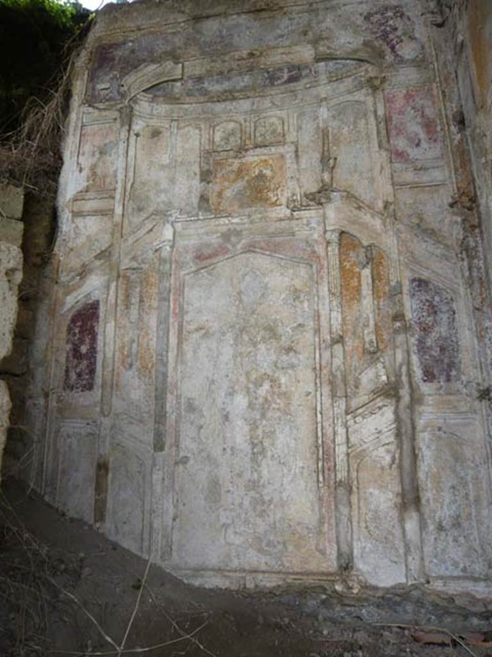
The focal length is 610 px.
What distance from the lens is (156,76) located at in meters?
5.08

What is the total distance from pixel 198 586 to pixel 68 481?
119cm

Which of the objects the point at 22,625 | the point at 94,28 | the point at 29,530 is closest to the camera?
the point at 22,625

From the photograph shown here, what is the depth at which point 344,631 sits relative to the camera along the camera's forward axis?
3480 mm

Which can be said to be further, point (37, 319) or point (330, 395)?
point (37, 319)

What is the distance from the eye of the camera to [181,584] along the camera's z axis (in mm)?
3850

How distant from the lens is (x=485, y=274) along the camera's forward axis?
4.02 metres

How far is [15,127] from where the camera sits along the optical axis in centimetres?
553

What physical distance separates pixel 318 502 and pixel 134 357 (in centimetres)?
165

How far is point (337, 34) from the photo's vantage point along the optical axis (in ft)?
15.9

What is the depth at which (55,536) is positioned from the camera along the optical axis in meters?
3.94

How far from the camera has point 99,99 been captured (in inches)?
204

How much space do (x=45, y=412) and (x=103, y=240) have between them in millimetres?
1394

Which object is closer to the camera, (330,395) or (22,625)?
(22,625)

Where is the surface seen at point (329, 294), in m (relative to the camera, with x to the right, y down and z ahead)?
(0.58, -0.23, 4.23)

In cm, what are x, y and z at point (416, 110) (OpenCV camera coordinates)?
(127, -163, 453)

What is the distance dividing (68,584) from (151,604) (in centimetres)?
49

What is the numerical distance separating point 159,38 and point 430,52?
89.3 inches

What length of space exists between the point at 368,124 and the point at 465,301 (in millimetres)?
1553

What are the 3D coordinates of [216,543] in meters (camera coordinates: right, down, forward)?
(-0.19, 1.40, 3.95)

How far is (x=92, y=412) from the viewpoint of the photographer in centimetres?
439

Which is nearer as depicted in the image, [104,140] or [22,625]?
[22,625]

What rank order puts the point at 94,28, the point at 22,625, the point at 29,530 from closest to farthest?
the point at 22,625 → the point at 29,530 → the point at 94,28
